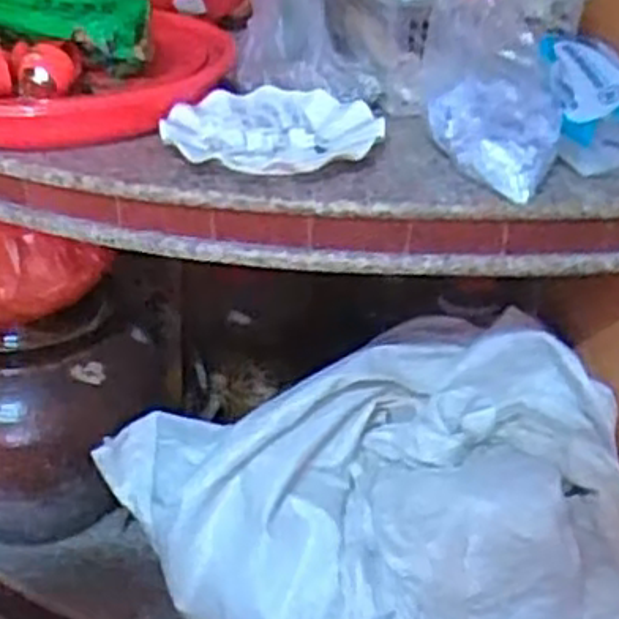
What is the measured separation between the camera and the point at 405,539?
2.901 ft

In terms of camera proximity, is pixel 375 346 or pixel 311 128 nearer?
pixel 311 128

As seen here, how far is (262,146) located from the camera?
0.804 m

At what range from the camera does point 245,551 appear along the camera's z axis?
955 millimetres

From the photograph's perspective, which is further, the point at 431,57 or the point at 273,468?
the point at 273,468

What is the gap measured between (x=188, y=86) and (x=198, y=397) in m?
0.596

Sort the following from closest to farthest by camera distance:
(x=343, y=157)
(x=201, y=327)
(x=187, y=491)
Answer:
1. (x=343, y=157)
2. (x=187, y=491)
3. (x=201, y=327)

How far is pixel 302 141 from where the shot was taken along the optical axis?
82.1 cm

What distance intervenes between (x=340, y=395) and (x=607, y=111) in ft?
1.267

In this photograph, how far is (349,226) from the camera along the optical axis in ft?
2.469

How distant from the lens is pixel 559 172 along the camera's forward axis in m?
0.782

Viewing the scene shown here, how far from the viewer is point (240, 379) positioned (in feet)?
4.489

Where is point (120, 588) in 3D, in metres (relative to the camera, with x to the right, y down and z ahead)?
(-0.210, 0.309, 1.085)

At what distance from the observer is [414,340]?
1046 mm

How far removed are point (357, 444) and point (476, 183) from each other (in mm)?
366

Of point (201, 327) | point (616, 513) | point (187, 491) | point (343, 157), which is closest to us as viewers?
point (343, 157)

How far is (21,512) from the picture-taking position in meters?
1.094

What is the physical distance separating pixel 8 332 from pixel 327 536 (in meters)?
0.388

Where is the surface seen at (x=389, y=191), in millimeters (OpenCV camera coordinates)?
(61, -91, 747)

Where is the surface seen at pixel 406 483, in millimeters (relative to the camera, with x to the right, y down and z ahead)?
(95, 171, 968)

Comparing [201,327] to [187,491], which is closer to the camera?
[187,491]

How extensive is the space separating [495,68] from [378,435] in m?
0.419
